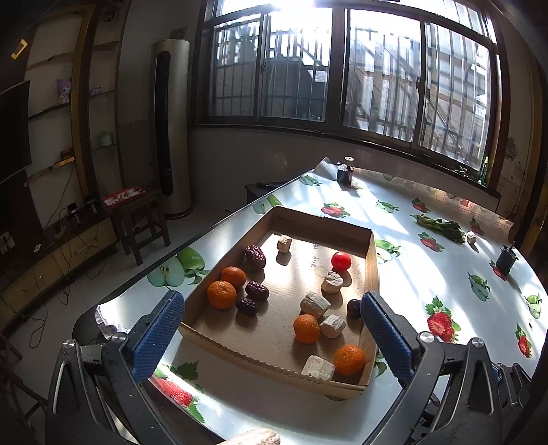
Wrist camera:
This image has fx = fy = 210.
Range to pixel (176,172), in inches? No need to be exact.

Its depth is about 67 in.

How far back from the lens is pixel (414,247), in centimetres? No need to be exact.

Approximately 39 cm.

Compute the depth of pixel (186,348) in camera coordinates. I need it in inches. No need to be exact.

About 8 in from the camera.

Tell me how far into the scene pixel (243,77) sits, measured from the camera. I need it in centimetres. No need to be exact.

About 156 cm from the camera.

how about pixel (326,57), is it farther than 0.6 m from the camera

yes

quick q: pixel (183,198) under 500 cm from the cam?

yes

